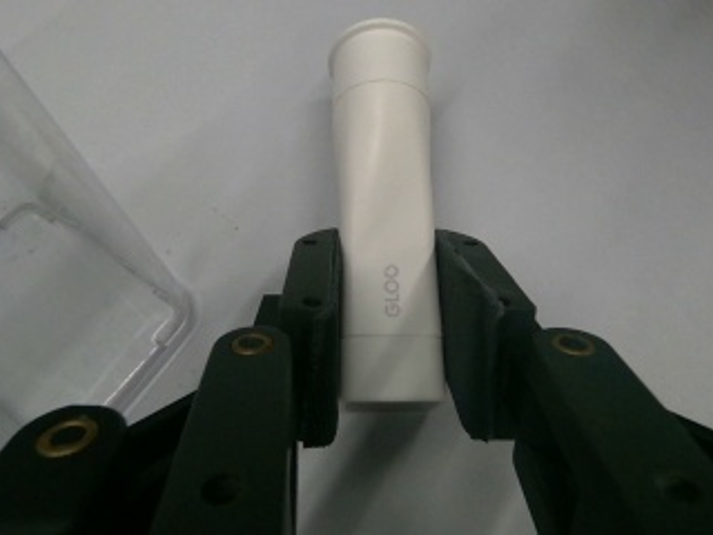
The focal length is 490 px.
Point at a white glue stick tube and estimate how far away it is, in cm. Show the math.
Pixel: (388, 224)
Edges: (340, 213), (434, 209)
Size in the image = sqrt((434 - 340)**2 + (213 - 209)**2) = 94 px
Real size ~ 1.8 cm
Depth = focal length * real size / size in the image = 490 * 1.8 / 94 = 9.4 cm
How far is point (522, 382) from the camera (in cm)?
6.7
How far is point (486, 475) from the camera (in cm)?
9.9
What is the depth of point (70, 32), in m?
0.151
